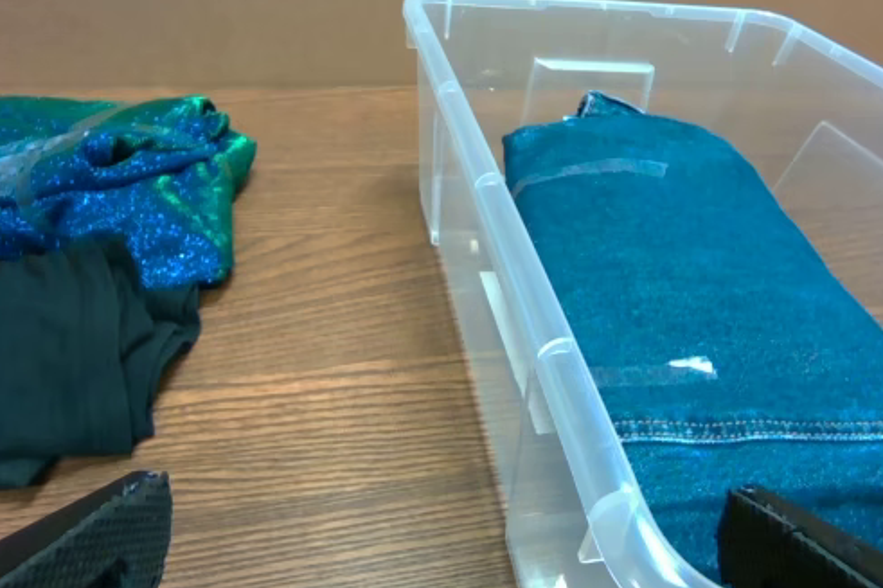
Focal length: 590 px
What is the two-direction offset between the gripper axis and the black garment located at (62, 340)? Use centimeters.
17.4 to the left, then 5.8 down
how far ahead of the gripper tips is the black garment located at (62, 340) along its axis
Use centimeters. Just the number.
15.4
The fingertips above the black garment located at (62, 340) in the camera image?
no
